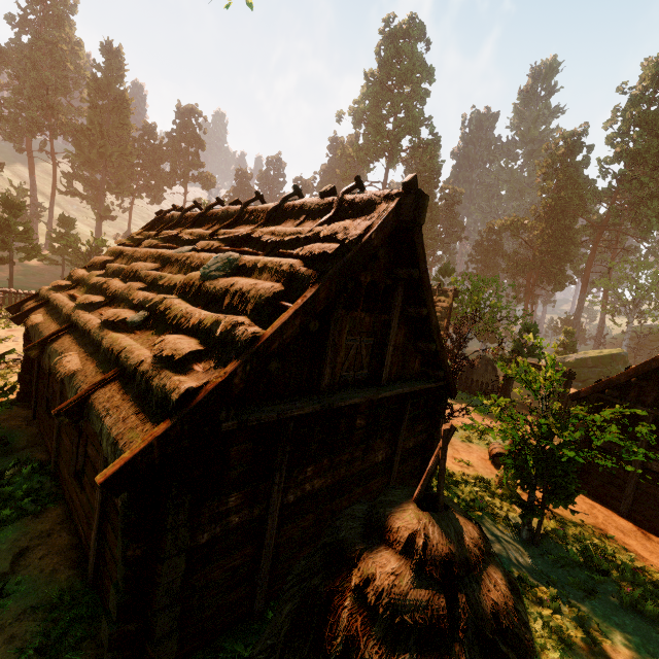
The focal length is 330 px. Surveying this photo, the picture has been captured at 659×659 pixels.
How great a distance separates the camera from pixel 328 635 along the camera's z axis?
3.01 metres

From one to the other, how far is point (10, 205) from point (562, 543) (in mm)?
46179

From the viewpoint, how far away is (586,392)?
12.5m

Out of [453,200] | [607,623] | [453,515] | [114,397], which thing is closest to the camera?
[453,515]

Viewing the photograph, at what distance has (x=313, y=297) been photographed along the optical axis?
502cm

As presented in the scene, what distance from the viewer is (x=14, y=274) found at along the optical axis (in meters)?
41.4

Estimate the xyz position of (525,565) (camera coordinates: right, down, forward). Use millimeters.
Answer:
(4935, 5945, 8289)

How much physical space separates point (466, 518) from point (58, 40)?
75098mm

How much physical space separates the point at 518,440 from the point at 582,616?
3.53m

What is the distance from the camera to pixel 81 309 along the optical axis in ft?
27.1

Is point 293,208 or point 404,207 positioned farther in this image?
point 293,208

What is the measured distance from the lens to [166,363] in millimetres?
4781

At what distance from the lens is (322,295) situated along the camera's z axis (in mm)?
5152

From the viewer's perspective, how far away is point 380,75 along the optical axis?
57.5m

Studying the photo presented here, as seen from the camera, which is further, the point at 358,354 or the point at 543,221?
the point at 543,221

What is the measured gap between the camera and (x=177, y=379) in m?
4.23

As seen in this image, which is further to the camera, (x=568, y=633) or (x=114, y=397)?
(x=568, y=633)

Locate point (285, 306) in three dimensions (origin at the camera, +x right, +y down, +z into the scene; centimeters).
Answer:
(-67, -35, 503)

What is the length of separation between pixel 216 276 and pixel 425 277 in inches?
176

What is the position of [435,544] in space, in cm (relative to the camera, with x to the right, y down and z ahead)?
(99, 200, 308)

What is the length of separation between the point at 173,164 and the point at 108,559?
6872cm

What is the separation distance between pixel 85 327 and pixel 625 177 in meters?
62.4

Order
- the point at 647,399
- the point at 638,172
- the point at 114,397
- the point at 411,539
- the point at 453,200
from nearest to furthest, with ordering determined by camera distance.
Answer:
the point at 411,539 → the point at 114,397 → the point at 647,399 → the point at 638,172 → the point at 453,200
